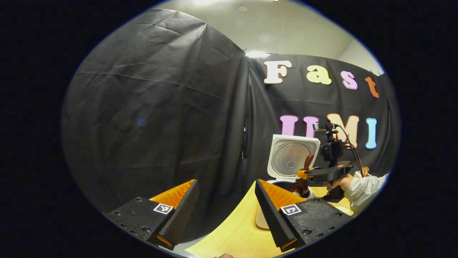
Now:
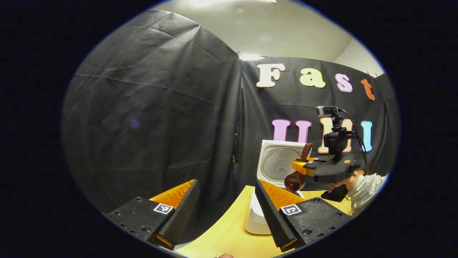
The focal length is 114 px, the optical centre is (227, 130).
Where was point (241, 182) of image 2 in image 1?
[250, 178]
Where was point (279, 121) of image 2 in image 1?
[287, 117]
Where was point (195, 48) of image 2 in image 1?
[204, 45]
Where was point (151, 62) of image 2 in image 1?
[161, 59]
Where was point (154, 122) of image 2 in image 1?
[167, 118]
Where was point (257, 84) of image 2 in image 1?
[264, 81]
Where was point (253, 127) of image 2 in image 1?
[261, 122]
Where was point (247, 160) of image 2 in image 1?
[256, 156]
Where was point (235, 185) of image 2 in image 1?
[244, 181]
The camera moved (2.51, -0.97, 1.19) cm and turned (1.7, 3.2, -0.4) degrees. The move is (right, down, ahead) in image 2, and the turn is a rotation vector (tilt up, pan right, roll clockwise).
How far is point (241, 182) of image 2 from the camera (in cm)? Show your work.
Same point in image 1: (250, 178)
Lens distortion: too large to triangulate
Estimated depth ≈ 96.3 cm
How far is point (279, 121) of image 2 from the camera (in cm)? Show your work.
Same point in image 1: (287, 117)
Lens distortion: too large to triangulate
Estimated depth ≈ 87.0 cm
